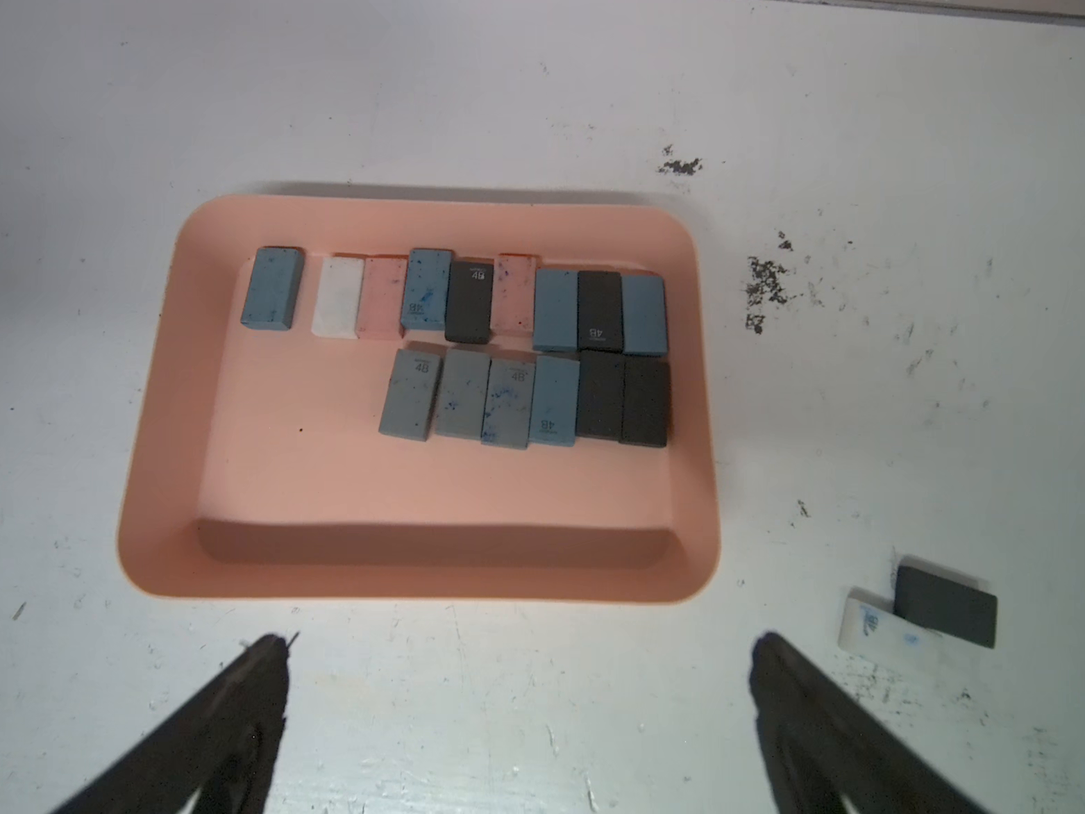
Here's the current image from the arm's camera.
If I push the black eraser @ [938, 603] from its left side, will it move away from the centre or toward the centre of the photo? away from the centre
If a report wrongly lists one of the black eraser or the salmon-pink storage box @ [277, 503] as the larger, which one does it list? the black eraser
Standing equally far from each, which of the black eraser or the salmon-pink storage box @ [277, 503] would call for the shorter focal length to fill the shot? the salmon-pink storage box
